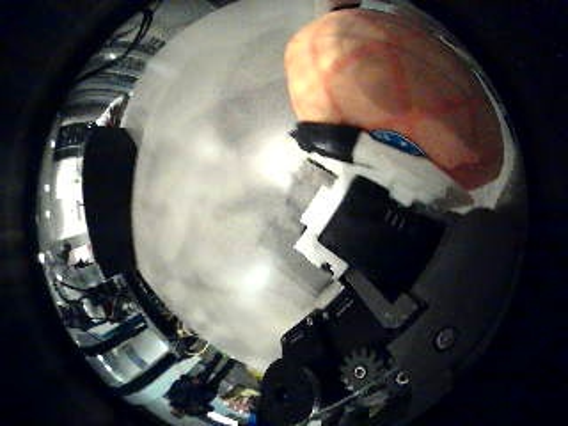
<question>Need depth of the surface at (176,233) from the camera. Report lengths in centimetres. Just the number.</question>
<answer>14.4</answer>
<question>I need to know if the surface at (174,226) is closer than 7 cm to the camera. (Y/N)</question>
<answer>N.</answer>
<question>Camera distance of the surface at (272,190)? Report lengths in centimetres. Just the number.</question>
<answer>10.0</answer>
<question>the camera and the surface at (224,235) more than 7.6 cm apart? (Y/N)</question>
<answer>Y.</answer>
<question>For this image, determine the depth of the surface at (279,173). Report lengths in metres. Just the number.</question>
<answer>0.096</answer>
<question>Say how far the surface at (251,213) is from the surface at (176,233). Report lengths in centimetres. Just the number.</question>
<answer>12.1</answer>
